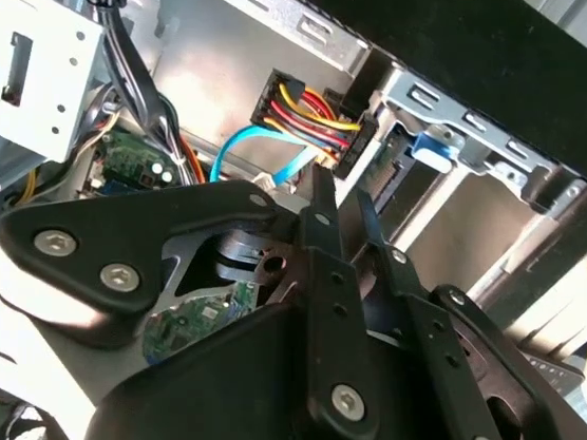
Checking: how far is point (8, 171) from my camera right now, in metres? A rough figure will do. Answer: The camera is 0.21 m from point (8, 171).
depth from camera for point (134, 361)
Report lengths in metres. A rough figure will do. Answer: It's 0.07 m away.
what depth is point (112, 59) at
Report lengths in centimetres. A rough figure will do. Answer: Depth: 20 cm.
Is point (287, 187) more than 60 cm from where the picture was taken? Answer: nope
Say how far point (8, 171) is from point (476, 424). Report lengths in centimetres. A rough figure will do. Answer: Approximately 23 cm.
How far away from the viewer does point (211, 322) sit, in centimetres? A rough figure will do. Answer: It's 41 cm away.
